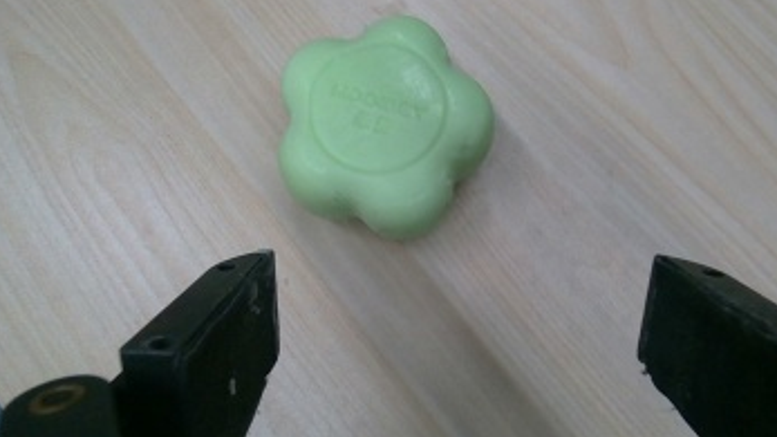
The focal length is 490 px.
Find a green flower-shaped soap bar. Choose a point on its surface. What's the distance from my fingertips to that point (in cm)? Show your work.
Where the fingertips would meet: at (449, 270), depth ≈ 11.2 cm
Green flower-shaped soap bar: at (390, 131), depth ≈ 13.3 cm
Forward = object depth − fingertip depth = 13.3 − 11.2 = 2.1 cm
Right of the fingertips ≈ -1.4 cm
Down from the fingertips ≈ -3.7 cm
Distance = √(forward² + right² + down²) = √(2.1² + (-1.4)² + (-3.7)²) = 4.5 cm
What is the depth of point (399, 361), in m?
0.158
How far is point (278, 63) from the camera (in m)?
0.175
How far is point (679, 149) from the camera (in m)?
0.166
